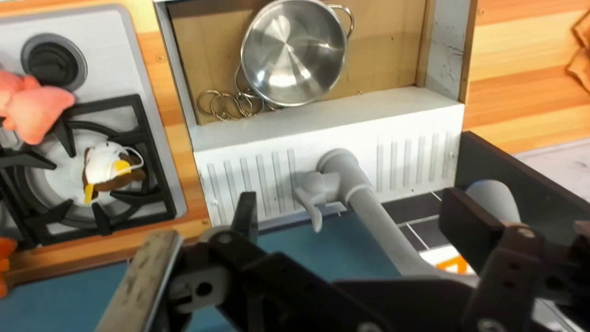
For the spot at pixel 356,241 and the silver pot at pixel 294,53, which is farther from the camera?
the silver pot at pixel 294,53
What is the distance between the spot at pixel 75,104 and the silver pot at pixel 294,53, measured point to point? Don't use digits.
twenty-three centimetres
the depth at the spot at pixel 75,104? Don't use digits.
thirty centimetres
Now find how far the spot at pixel 475,94 is from the spot at pixel 433,203. Don't use digits.
fourteen centimetres
Can you tell how far the spot at pixel 433,203 is from the camera? Don't use digits.
forty-four centimetres
Depth of the spot at pixel 279,15 from the viewer? Don't use digits.
thirty-eight centimetres
Compute the depth of the spot at pixel 534,187 in camera coordinates. Don't use digits.
thirty-three centimetres
